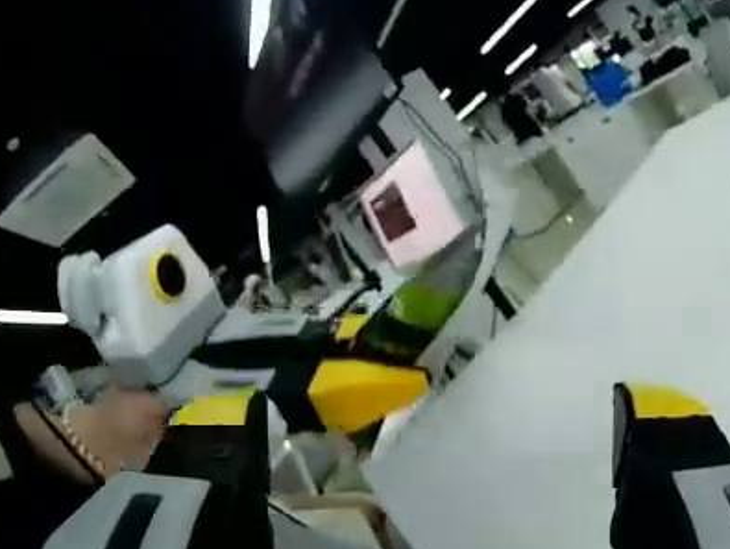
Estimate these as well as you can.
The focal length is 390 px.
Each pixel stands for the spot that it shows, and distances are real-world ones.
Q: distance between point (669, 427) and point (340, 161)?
I get 31.1 inches.
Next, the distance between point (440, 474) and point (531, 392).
approx 6.0 inches
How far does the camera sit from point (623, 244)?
Roughly 22.0 inches.
